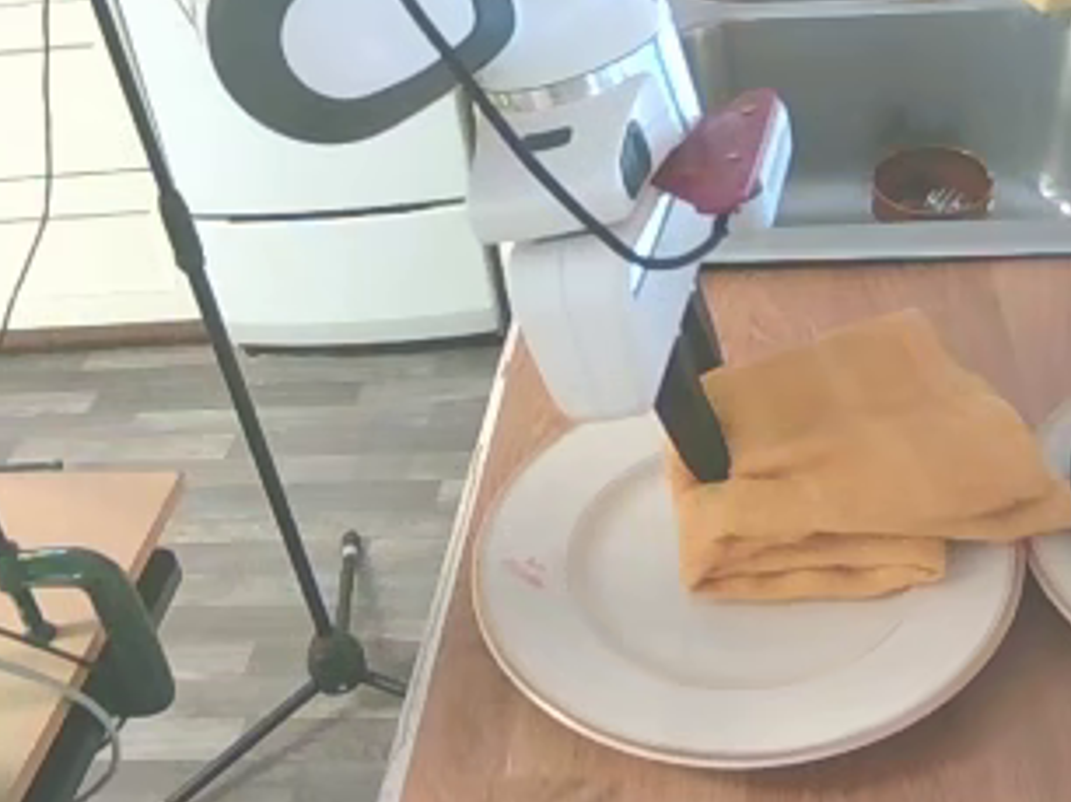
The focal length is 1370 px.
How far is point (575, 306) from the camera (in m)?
0.521
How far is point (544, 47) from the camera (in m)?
0.529
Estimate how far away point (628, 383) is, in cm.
53.0
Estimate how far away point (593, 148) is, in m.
0.519
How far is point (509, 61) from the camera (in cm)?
53.2
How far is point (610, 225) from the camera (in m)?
0.520
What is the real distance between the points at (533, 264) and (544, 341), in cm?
3.1
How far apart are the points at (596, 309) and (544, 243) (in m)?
0.033
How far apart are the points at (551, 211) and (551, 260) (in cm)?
2.1
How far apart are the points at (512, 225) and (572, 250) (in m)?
0.024
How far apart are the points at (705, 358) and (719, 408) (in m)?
0.029
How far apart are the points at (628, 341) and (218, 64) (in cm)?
18.2
